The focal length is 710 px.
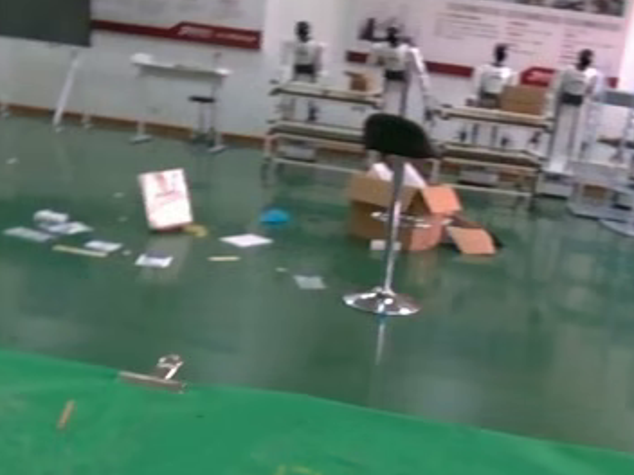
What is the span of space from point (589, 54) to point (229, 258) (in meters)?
2.87

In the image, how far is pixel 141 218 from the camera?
425.2 centimetres

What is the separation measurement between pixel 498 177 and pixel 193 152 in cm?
250.0

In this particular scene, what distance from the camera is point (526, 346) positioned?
2.85 m

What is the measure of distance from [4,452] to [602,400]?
225.9 centimetres

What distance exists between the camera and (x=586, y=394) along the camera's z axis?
2461 millimetres

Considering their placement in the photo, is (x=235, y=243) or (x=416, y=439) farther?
(x=235, y=243)

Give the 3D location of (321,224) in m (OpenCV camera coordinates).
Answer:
(0.037, -0.083, 4.756)

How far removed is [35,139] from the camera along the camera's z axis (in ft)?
18.51

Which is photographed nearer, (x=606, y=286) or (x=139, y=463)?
(x=139, y=463)

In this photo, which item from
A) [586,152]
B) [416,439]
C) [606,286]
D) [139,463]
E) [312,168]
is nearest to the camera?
[139,463]

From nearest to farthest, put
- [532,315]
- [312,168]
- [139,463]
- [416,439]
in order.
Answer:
[139,463] → [416,439] → [532,315] → [312,168]

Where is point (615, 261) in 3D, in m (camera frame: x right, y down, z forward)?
(1.761, 0.140, 4.056)

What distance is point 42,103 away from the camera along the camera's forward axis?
589.0 centimetres

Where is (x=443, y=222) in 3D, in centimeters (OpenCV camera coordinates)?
(76.8, -8.9, 424.7)

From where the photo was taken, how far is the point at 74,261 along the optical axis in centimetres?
346.8

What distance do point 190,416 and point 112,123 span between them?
18.267 ft

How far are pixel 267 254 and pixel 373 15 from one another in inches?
83.73

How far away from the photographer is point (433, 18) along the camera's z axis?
16.435 feet

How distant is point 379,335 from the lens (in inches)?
112.94

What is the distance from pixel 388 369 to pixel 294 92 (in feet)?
10.03

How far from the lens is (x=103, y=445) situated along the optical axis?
0.64 m

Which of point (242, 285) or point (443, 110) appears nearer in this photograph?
point (242, 285)
